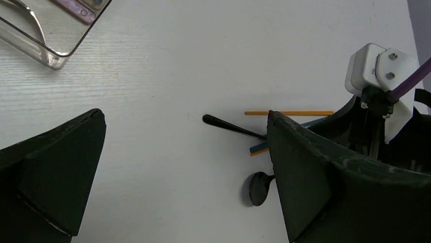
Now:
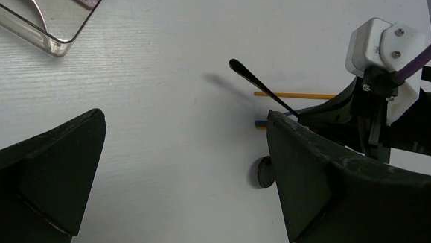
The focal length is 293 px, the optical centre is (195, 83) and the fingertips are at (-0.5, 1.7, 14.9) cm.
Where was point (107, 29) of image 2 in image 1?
[104, 44]
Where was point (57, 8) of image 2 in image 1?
[56, 23]
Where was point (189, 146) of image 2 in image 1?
[182, 160]
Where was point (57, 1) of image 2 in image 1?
[56, 17]
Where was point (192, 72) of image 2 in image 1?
[185, 87]
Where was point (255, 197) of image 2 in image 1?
[247, 214]
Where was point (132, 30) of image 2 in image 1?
[127, 45]
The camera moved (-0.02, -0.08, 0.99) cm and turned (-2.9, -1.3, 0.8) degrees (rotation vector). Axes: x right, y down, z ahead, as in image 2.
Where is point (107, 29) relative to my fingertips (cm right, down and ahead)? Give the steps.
Match in image 1: (104, 44)
Lens distortion: small
Without the rotation = (104, 44) rotated by (2.9, 1.3, -0.8) degrees = (110, 30)
Shift in x = 110 - 107 = 3 px, too small to triangulate
Depth ≈ 30.1 cm
Right of the camera = (x - centre x) × depth / focal length = (107 - 195) × 30.1 / 293 = -9.0 cm
Down from the camera = (y - centre y) × depth / focal length = (29 - 83) × 30.1 / 293 = -5.5 cm
From the fingertips = (right, down, depth) - fingertips = (-9.0, -5.5, 30.1) - (-0.5, 1.7, 14.9) = (-8.5, -7.2, 15.2) cm
Would the fingertips close on that exact spot? no
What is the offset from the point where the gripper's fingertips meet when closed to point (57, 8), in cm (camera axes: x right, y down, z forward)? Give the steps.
Match in image 1: (56, 23)
Lens distortion: small
Without the rotation = (56, 23) rotated by (2.9, 1.3, -0.8) degrees = (62, 10)
Shift in x = 62 - 57 = 5 px, too small to triangulate
Depth ≈ 27.8 cm
Right of the camera = (x - centre x) × depth / focal length = (57 - 195) × 27.8 / 293 = -13.1 cm
Down from the camera = (y - centre y) × depth / focal length = (8 - 83) × 27.8 / 293 = -7.1 cm
From the fingertips = (right, down, depth) - fingertips = (-13.1, -7.1, 27.8) - (-0.5, 1.7, 14.9) = (-12.6, -8.8, 12.9) cm
Would the fingertips close on that exact spot? no
